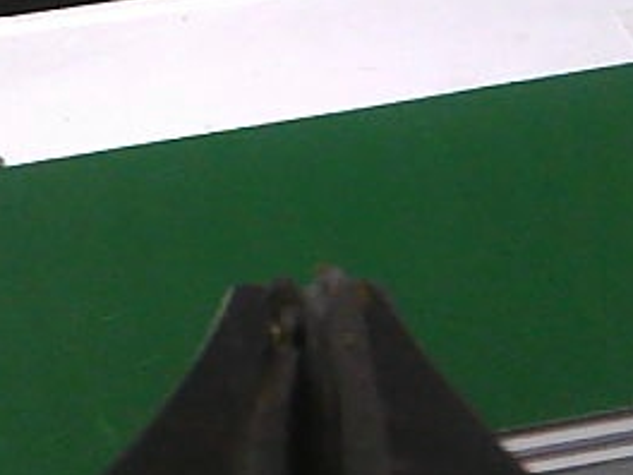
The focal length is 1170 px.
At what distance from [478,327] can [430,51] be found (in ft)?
0.787

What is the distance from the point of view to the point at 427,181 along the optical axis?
418 mm

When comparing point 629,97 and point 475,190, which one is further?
point 629,97

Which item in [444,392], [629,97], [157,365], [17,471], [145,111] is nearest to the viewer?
[444,392]

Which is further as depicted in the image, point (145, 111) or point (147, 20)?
point (147, 20)

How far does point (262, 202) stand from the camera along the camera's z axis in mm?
417

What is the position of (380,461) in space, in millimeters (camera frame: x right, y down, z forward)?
(4, 15, 84)

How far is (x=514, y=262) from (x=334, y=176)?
74 millimetres

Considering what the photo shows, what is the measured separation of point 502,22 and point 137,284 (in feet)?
0.912

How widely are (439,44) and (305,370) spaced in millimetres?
487

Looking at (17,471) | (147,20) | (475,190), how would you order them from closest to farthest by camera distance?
(17,471)
(475,190)
(147,20)

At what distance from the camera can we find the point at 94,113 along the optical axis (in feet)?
1.852

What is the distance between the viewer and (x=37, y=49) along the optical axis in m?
0.604

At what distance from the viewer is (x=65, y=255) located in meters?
0.406

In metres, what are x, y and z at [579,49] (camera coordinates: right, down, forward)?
(0.129, -0.092, 0.572)

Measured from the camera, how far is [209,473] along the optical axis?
83 mm

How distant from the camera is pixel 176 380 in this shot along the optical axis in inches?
14.26

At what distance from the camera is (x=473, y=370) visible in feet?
1.185

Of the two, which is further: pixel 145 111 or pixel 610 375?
pixel 145 111

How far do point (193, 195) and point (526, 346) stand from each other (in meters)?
0.131

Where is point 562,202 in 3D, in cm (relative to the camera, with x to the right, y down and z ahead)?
(8.4, -1.2, 40.6)

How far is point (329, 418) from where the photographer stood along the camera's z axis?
0.100 meters
